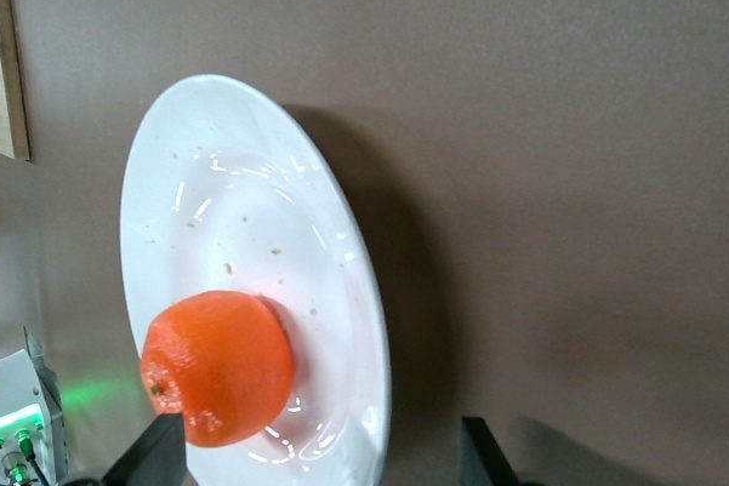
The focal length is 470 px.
Input: Which direction, left or right, would the orange located at (217,354) travel in this view if relocated farther from the gripper on the same side?
Output: Left
Input: Nudging the plate located at (234,203) so it sits nearer the image's vertical centre line means moving it which way, left or right?
Output: Right
Input: Suppose two grippers wait at opposite side edges of the image. Which one, left or right, has the longer reach to the plate located at (234,203)?
Output: Right
